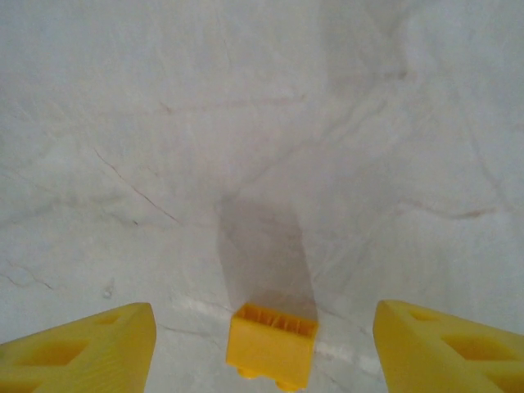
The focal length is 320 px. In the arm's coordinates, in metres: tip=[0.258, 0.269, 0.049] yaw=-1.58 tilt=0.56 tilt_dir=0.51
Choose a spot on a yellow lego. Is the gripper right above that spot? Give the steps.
Yellow lego: pixel (272, 346)
Where the gripper would land: (290, 286)
Gap right in the image ≈ -0.004 m
Gap up in the image ≈ -0.018 m
Image right, in the arm's axes = (cos(yaw), sin(yaw)) = (cos(-1.58), sin(-1.58)) = (-0.009, -1.000)
Image up, in the arm's axes = (-sin(yaw), cos(yaw)) = (1.000, -0.009)
Move = gap right · image right + gap up · image up = -0.004 · (-0.009, -1.000) + (-0.018) · (1.000, -0.009) = (-0.018, 0.004) m
Target = tip + move = (0.258, 0.269) + (-0.018, 0.004) = (0.240, 0.273) m
Distance to move = √((-0.018)² + 0.004²) = 0.018 m
Lined up (within 0.02 m)? 0.018 < 0.02, so yes
